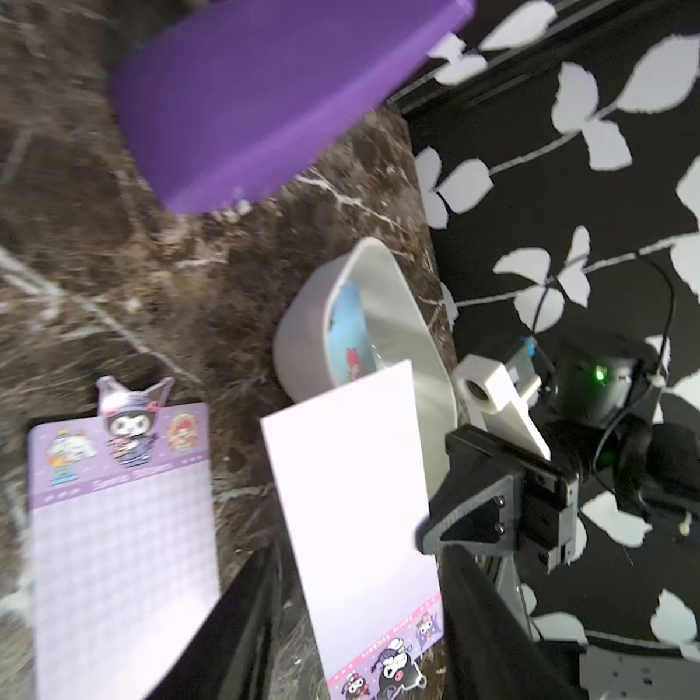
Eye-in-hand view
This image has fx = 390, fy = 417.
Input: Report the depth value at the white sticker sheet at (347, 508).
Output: 9.0 inches
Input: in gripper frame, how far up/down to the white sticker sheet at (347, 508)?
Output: 3.9 inches down
